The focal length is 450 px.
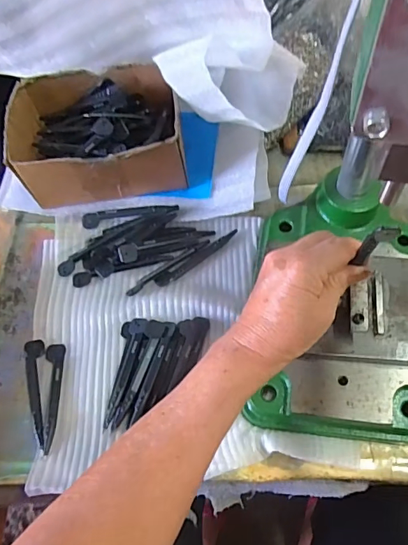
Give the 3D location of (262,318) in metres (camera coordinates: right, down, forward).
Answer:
(0.041, 0.032, 0.303)

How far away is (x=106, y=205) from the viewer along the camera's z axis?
0.495m

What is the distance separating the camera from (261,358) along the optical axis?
29.4 centimetres

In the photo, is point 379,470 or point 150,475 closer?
point 150,475

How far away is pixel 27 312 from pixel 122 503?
25.1 cm

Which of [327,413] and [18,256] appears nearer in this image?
[327,413]

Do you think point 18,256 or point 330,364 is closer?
point 330,364

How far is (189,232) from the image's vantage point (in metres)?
0.479

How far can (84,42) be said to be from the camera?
1.619ft

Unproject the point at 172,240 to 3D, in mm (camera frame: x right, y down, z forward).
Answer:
(-30, -31, 472)

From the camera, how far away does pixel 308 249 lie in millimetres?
300

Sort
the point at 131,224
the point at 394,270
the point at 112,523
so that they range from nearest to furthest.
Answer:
the point at 112,523, the point at 394,270, the point at 131,224

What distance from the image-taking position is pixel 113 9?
1.487 ft

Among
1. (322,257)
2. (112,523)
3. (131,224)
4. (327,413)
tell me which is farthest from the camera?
(131,224)

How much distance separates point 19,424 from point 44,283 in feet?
0.447

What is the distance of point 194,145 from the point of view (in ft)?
1.726

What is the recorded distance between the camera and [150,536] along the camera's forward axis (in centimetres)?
24.9

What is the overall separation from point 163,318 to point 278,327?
0.163 metres

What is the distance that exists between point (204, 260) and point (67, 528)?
0.912 ft

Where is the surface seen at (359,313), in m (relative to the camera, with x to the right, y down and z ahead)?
(0.123, 0.033, 0.343)

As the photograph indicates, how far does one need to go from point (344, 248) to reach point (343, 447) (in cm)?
17.6

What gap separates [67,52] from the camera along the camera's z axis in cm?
50.7

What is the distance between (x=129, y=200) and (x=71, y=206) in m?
0.064
